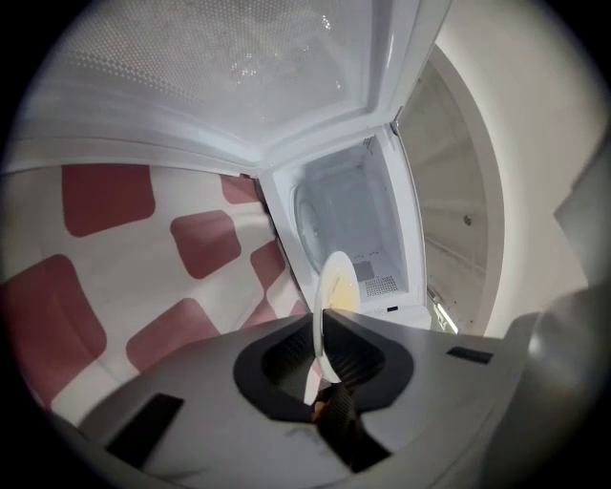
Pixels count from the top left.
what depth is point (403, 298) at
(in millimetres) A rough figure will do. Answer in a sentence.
From the lens, point (403, 298) is about 236 millimeters away.
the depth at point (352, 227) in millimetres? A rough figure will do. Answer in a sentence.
The z-distance from the camera to point (352, 227) is 464 millimeters.
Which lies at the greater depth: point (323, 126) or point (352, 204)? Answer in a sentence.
Between point (323, 126) and point (352, 204), the one lying at greater depth is point (352, 204).
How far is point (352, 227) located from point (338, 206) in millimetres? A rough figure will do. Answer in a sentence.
Measured in 3D, the distance from point (352, 227) to point (338, 206) is 84 millimeters.
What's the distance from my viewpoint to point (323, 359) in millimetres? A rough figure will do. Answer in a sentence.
In this image, the depth of point (323, 359) is roughly 100 millimeters.
